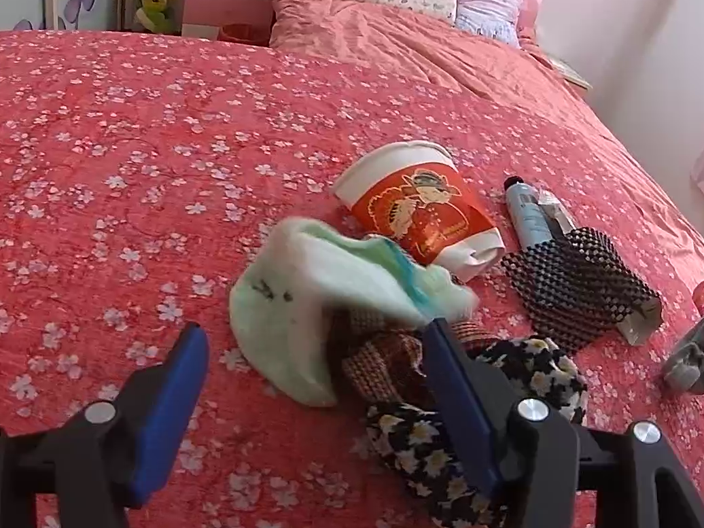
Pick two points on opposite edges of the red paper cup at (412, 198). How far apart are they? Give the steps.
Actual span: about 9.1 cm
Edge pixels: (372, 150), (475, 274)
Span in the image = sqrt((475 - 372)^2 + (274 - 150)^2) = 161 px
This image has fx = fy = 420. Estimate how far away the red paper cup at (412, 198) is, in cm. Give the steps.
Depth = focal length * actual span / span in the image = 420 * 9.1 / 161 = 23.7 cm
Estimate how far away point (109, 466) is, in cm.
6.0
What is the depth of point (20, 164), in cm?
21.9
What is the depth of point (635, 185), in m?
1.10
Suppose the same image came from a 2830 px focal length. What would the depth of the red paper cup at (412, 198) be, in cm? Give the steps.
Depth = focal length * actual span / span in the image = 2830 * 9.1 / 161 = 160.0 cm
